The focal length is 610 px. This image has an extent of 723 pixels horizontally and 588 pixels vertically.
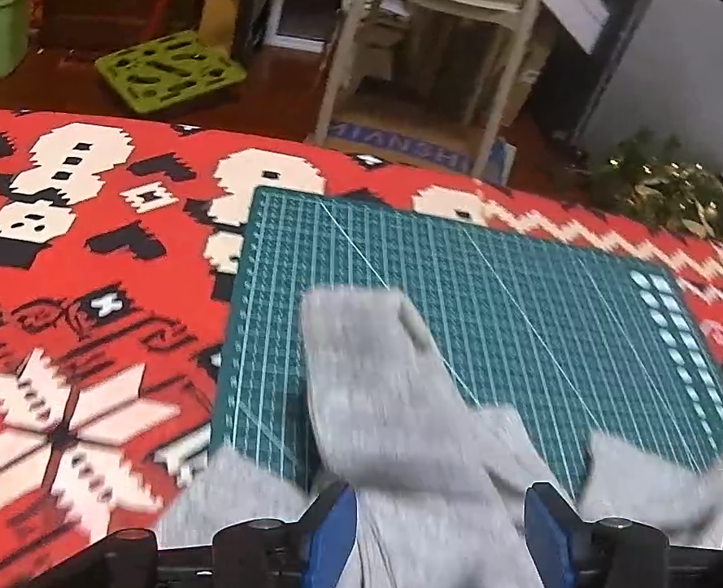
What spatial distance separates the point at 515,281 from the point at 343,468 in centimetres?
20.3

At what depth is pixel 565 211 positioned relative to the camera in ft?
1.436

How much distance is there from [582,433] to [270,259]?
0.186 m

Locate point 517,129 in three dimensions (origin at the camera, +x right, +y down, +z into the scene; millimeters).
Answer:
(443, -487, 1685)

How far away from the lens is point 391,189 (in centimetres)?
40.5

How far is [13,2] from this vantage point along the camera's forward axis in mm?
1256

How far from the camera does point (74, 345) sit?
0.256m

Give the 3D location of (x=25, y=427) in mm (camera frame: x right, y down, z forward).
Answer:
(-142, 51, 220)

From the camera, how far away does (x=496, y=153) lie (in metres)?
1.522

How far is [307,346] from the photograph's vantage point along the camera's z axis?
205 mm

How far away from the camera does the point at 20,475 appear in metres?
0.205

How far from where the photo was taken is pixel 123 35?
1.498 m

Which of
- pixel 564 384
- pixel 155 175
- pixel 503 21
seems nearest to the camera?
pixel 564 384

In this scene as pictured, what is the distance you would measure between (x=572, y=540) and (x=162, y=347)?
0.706ft

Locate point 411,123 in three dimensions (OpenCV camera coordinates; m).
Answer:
(0.121, -0.441, 1.514)

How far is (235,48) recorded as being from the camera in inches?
58.07

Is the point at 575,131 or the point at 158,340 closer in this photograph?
the point at 158,340

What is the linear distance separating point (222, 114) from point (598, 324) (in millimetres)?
1256

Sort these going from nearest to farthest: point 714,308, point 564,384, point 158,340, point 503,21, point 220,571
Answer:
1. point 220,571
2. point 158,340
3. point 564,384
4. point 714,308
5. point 503,21

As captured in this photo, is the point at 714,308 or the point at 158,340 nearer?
the point at 158,340

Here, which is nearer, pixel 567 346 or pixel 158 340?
pixel 158 340

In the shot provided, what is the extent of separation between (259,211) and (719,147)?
1.716m

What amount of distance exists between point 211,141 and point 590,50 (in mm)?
1404
